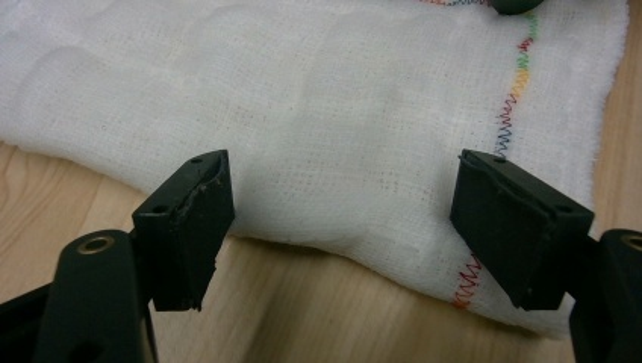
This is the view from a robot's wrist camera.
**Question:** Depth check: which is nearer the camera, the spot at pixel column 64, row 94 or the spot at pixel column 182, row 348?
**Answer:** The spot at pixel column 182, row 348.

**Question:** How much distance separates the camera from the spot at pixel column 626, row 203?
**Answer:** 10.5 centimeters.

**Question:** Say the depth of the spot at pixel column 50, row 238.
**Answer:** 10.9 centimeters.

